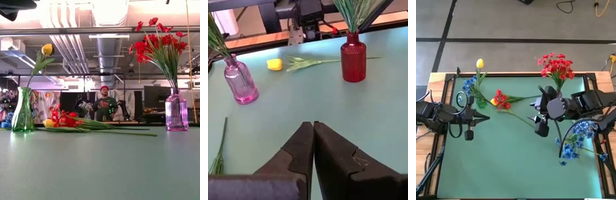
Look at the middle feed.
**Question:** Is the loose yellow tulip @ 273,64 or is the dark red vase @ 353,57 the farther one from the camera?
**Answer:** The loose yellow tulip

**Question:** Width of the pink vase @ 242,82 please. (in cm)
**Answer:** ~5.8cm

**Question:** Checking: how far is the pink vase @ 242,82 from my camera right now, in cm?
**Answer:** ~50.9cm

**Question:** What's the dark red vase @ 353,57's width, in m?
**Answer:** ~0.057m

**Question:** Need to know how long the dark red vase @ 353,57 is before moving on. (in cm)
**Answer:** ~12.1cm

